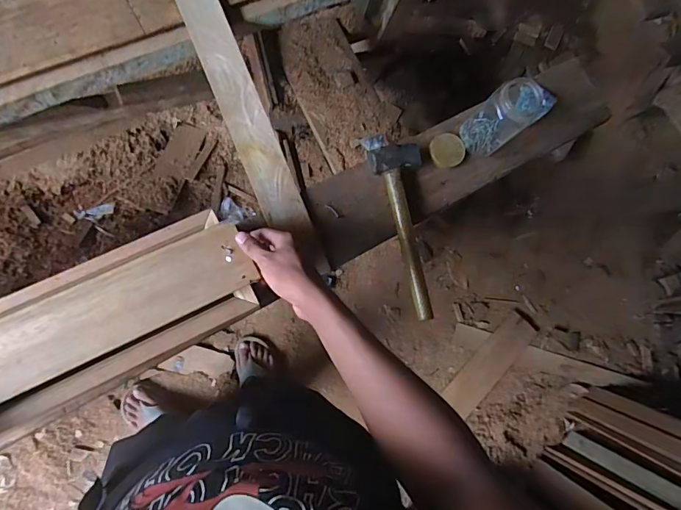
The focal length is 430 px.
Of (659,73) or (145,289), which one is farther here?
(659,73)

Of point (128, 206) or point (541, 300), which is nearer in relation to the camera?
point (128, 206)

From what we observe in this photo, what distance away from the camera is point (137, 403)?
1.270 metres

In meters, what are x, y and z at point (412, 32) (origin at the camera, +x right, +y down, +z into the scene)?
(0.248, -0.762, 1.478)

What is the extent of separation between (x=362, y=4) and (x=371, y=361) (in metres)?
0.930

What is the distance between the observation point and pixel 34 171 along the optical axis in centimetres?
129.7

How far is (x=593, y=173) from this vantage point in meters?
1.571

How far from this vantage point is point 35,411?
52.0 centimetres

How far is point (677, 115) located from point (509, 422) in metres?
1.089

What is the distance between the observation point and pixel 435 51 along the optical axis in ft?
4.908

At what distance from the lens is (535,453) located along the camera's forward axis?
1.426 m

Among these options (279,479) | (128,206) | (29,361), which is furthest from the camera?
(128,206)

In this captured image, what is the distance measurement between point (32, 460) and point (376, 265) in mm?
1147

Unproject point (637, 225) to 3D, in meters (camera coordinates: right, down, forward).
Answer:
(1.068, -0.104, 1.549)

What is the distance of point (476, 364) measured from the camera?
4.724 ft

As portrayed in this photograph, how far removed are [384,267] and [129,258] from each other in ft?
3.167

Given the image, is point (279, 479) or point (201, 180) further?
point (201, 180)

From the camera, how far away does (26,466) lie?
121.7 centimetres

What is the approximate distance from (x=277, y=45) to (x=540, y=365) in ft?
4.200

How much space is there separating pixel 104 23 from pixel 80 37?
0.045 meters

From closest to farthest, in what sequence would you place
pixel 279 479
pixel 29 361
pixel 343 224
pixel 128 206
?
pixel 279 479 < pixel 29 361 < pixel 343 224 < pixel 128 206

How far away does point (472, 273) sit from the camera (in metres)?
1.489

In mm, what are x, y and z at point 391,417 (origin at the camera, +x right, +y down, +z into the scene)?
(51, 163, 433)
